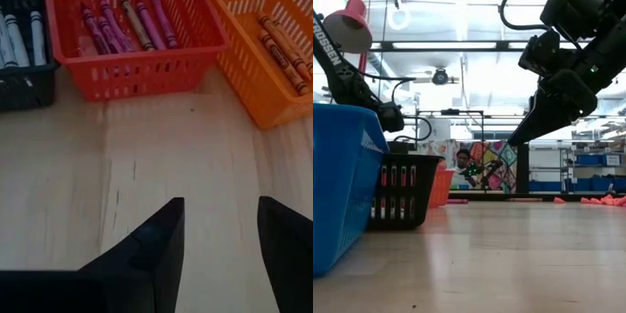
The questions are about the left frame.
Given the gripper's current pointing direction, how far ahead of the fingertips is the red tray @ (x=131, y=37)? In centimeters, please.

about 18.9cm

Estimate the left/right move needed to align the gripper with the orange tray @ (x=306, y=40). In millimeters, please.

right: 99mm

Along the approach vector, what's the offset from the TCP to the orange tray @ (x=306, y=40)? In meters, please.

about 0.216m

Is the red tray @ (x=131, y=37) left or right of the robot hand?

left

